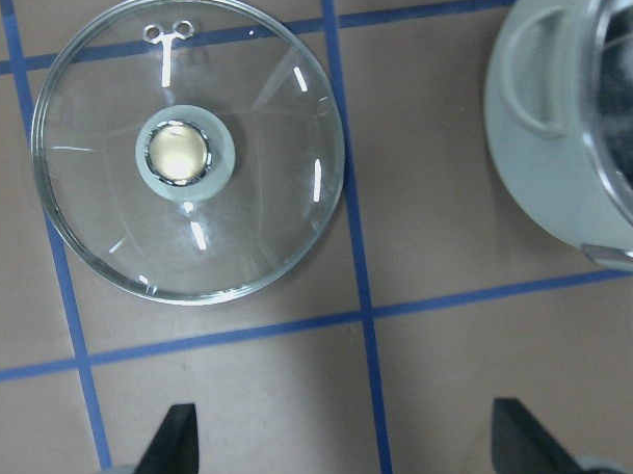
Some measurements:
From the look of it, the lid at (188, 141) is 12.6 in from the camera.
Pointing the fingers straight at the lid at (188, 141) calls for a shift of 3.5 in to the left and 4.1 in up.
